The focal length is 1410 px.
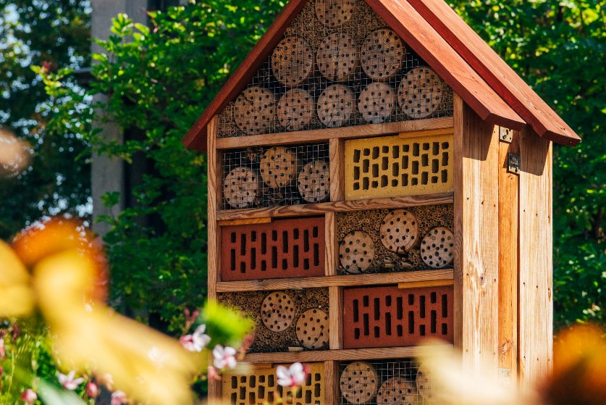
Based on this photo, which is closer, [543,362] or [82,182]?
[543,362]

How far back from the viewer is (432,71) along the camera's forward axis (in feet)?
16.5

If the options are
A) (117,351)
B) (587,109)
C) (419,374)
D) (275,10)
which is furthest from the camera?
(275,10)

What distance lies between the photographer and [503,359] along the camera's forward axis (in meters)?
5.17

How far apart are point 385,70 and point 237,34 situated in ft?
22.3

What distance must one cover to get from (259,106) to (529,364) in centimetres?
143

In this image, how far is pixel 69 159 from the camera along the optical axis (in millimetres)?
17531

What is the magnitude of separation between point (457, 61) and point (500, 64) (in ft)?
1.50

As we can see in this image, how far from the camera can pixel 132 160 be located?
13966 mm

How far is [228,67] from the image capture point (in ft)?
37.1

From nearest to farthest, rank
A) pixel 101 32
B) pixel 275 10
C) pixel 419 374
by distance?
1. pixel 419 374
2. pixel 275 10
3. pixel 101 32

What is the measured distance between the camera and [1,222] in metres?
16.7

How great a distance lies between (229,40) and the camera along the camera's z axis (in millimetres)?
11250

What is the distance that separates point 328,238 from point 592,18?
16.0 ft

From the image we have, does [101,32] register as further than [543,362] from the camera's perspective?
Yes

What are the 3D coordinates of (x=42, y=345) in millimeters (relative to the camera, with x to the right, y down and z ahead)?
(-236, 130, 1279)

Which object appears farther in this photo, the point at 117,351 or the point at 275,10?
the point at 275,10

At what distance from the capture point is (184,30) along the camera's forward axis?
39.0 feet

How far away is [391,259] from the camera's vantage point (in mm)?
5058

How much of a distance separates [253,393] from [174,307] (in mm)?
5520

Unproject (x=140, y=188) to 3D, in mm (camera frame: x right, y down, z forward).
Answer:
(-1807, -152, 15786)

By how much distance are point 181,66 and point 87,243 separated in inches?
429

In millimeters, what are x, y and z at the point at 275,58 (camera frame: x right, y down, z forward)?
(-104, -548, 5383)
